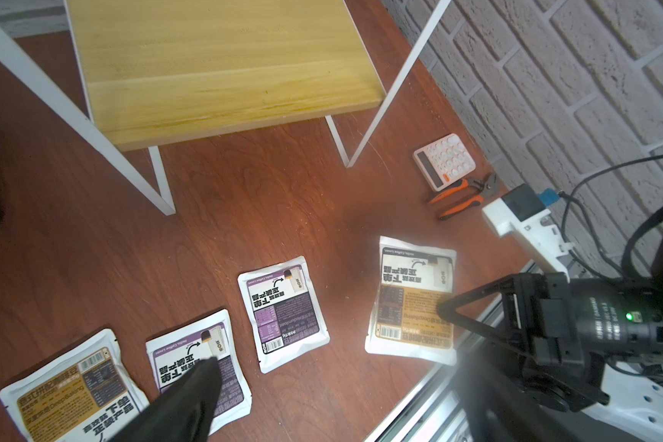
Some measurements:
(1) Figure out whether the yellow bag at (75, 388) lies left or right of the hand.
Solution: Looks like left.
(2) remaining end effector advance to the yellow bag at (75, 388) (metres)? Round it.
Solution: Around 0.11 m to go.
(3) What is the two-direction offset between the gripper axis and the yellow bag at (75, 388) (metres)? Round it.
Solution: Shift 0.29 m left and 0.19 m down.
